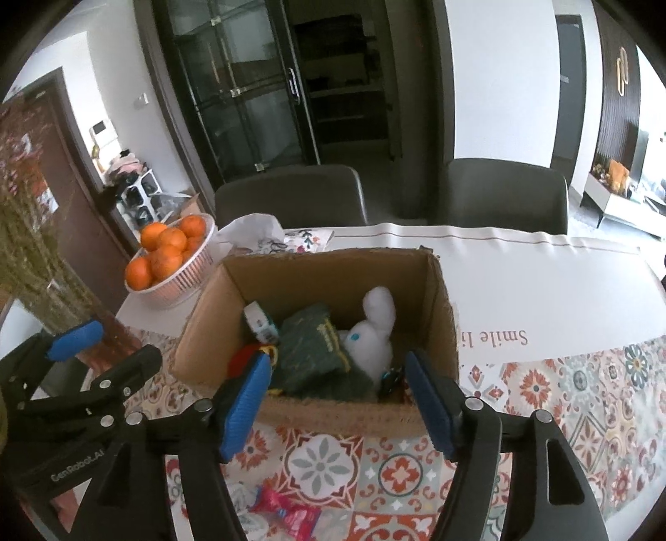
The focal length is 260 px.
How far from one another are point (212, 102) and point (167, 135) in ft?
1.180

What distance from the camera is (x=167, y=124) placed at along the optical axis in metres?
1.067

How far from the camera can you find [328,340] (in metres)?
0.251

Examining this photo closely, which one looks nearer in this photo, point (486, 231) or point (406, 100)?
point (486, 231)

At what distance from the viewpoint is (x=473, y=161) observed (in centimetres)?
45.9

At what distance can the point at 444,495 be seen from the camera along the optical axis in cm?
19.5

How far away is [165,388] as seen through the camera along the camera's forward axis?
0.336 metres

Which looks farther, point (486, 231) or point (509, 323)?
point (486, 231)

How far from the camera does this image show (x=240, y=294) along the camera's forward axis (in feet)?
1.030

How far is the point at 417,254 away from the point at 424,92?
4.359 ft

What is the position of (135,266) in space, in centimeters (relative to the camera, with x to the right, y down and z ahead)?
(-39.5, -4.0, 38.7)

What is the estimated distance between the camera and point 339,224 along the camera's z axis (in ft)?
1.752

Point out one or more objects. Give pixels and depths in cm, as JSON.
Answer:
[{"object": "folded dark green cloth", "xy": [312, 350], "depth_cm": 24.5}, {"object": "open cardboard box", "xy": [333, 416], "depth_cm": 17.2}, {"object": "white plush bunny", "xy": [373, 337], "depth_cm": 25.5}]

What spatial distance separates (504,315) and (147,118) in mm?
1949

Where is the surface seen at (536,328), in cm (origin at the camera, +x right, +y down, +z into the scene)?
(30.3, 6.4, 30.0)

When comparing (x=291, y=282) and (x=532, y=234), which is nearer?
(x=291, y=282)

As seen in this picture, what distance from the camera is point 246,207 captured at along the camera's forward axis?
22.11 inches

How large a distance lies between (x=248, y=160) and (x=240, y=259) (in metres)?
1.419
